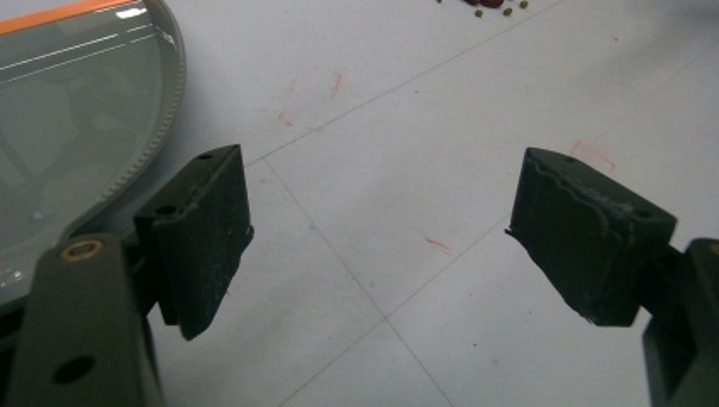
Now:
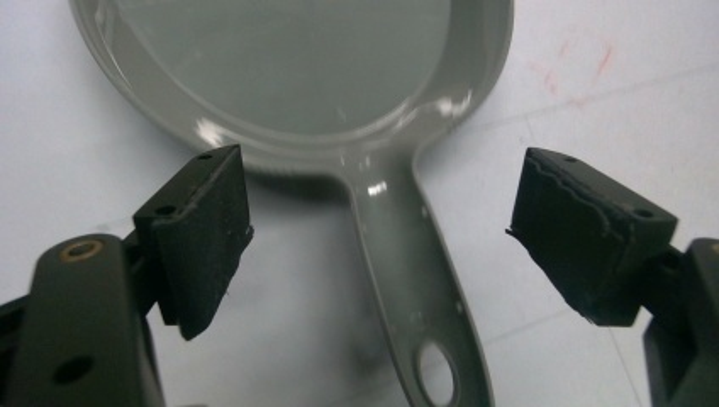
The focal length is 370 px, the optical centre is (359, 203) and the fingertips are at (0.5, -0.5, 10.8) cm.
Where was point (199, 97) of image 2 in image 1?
out of view
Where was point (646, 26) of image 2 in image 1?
[369, 49]
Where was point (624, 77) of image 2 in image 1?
[361, 94]
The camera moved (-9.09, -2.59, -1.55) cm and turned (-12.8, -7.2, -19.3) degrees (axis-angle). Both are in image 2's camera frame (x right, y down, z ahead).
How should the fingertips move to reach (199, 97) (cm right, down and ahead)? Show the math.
Match in image 1: out of view, so can't triangulate
Depth ~ 16.1 cm
Right of the camera = (x - centre x) * depth / focal length = (199 - 359) * 16.1 / 370 = -7.0 cm
Down from the camera = (y - centre y) * depth / focal length = (97 - 203) * 16.1 / 370 = -4.6 cm
Offset = (right, down, depth) - fingertips = (-7.0, -4.6, 16.1) - (0.5, -0.5, 10.8) = (-7.5, -4.1, 5.3) cm
Would the fingertips close on that exact spot? no
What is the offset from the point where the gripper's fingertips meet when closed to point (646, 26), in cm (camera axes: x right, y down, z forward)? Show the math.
Match in image 1: (369, 49)
Lens distortion: small
With the camera's turn undone = (369, 49) rotated by (12.8, 7.2, 19.3) degrees = (493, -40)
Parallax in x = 493 - 646 = -153 px
Pixels from centre = 493 - 359 = 134 px
Depth = (focal length * move right - pixels from centre * move ahead) / parallax = (370 * (-9.09) - 134 * (-1.55)) / (-153) = (-3363.3 - (-207.7)) / (-153) = -3155.6 / (-153) = 20.6 cm
Right of the camera ~ 16.2 cm
Down from the camera ~ -10.0 cm
Offset = (right, down, depth) - fingertips = (16.2, -10.0, 20.6) - (0.5, -0.5, 10.8) = (15.7, -9.5, 9.8) cm
Would the fingertips close on that exact spot? no
